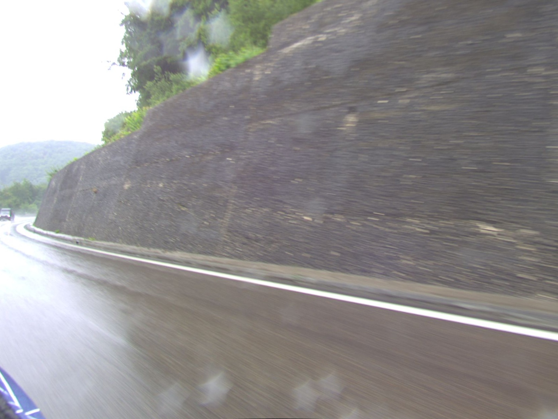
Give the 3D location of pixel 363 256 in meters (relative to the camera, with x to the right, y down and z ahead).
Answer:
(1.87, 1.00, 7.69)

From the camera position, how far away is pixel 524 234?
584 cm

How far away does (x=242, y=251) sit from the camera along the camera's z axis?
10.4 meters

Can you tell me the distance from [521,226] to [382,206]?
2.61 m

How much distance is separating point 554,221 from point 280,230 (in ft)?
19.6

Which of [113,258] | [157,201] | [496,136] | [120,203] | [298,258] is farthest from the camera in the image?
[120,203]

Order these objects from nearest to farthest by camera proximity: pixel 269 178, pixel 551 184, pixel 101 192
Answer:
pixel 551 184 → pixel 269 178 → pixel 101 192

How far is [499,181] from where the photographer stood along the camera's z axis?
247 inches

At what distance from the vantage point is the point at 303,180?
9.53 meters

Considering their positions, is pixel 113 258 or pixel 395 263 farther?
pixel 113 258

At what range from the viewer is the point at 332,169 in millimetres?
8867

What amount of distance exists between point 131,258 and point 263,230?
5.57 meters

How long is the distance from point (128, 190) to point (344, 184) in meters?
13.4

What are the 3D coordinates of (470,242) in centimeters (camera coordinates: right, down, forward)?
(349, 58, 635)

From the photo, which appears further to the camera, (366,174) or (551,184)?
(366,174)

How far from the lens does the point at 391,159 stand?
7869 mm

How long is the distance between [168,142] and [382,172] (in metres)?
11.4

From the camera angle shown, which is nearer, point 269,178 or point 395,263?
point 395,263

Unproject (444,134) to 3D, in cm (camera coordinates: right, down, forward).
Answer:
(345, -151, 723)

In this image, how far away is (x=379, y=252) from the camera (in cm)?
744

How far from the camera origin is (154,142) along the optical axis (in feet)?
56.8

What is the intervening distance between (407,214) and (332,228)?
183 cm

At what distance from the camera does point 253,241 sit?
1024 centimetres
